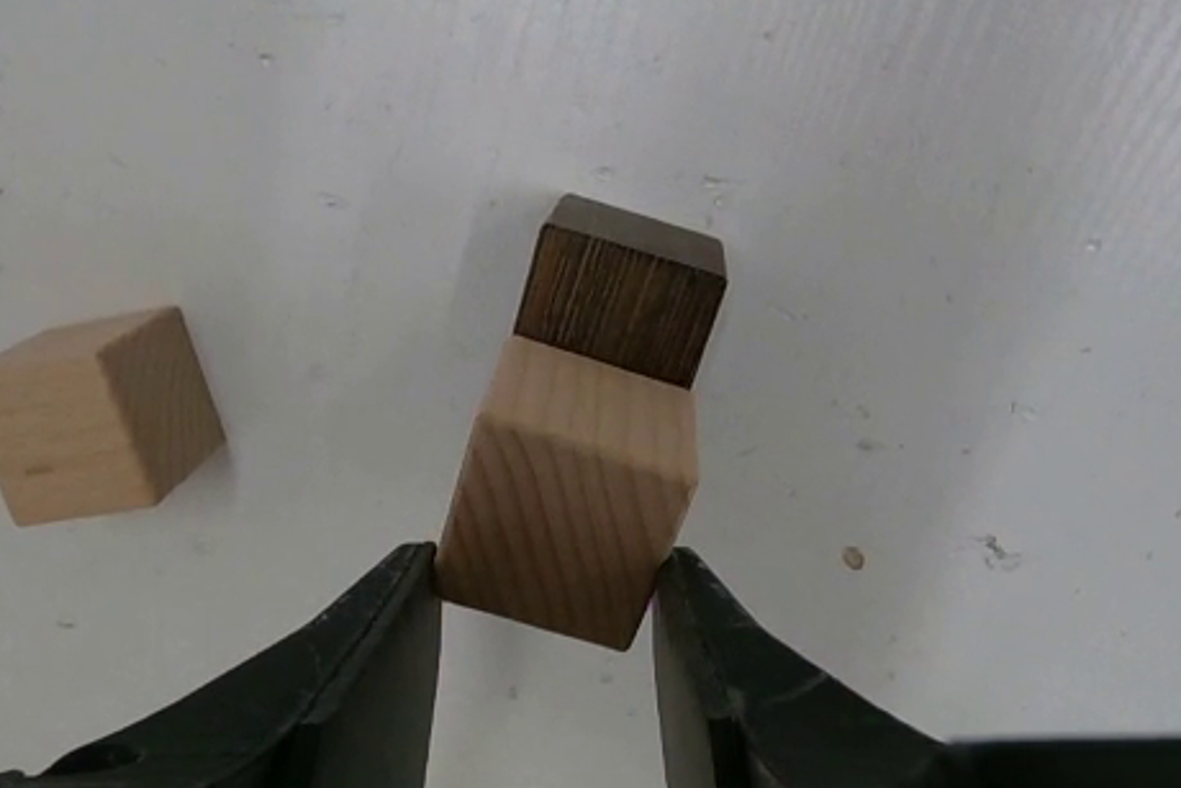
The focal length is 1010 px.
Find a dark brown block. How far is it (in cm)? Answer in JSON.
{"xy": [622, 291], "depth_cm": 15.3}
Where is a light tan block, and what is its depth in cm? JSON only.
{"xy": [578, 471], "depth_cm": 12.7}
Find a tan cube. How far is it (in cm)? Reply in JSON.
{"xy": [93, 417], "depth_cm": 17.0}
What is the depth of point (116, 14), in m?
0.171
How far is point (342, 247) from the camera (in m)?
0.184
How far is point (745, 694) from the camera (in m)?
0.089
